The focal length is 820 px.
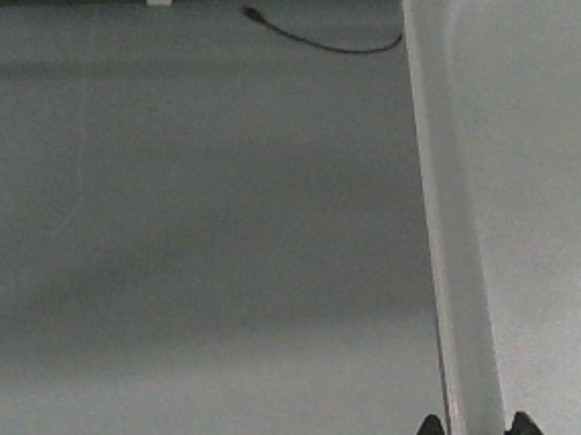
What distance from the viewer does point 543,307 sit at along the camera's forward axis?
11.1 centimetres

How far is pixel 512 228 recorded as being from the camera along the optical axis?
4.69 inches

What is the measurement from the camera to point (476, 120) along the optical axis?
13.2 cm

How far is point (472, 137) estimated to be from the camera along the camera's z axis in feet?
0.426

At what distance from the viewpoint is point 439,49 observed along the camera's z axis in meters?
0.139

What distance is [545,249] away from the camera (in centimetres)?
11.7

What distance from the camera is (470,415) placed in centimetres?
8.8

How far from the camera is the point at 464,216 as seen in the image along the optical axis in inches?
4.67

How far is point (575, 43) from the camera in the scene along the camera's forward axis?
0.141 m
